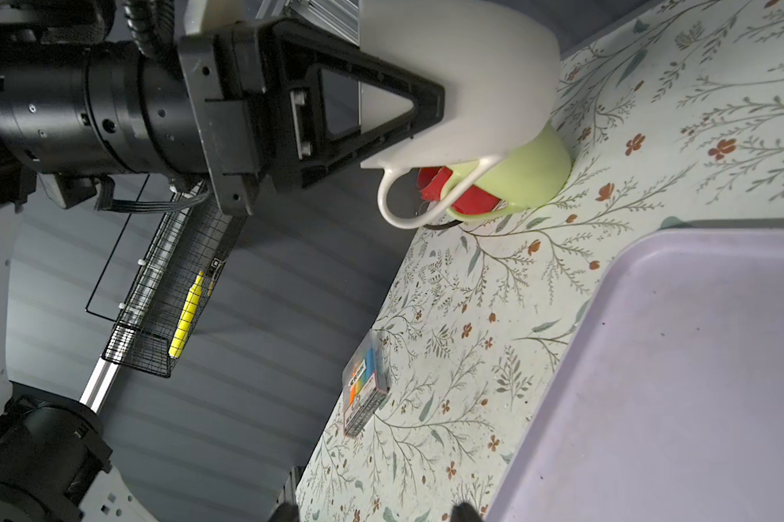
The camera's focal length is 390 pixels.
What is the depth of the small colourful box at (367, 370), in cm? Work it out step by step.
Physical size ≈ 15.4 cm
Edge pixels: (359, 434), (373, 330)
Size in the image = √((373 − 359)² + (434 − 330)²) = 105 px
Depth = focal length × physical size / size in the image = 390 × 15.4 / 105 = 57.2 cm
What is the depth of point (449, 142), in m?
0.21
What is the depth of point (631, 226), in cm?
28.2
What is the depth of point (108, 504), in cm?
34.2
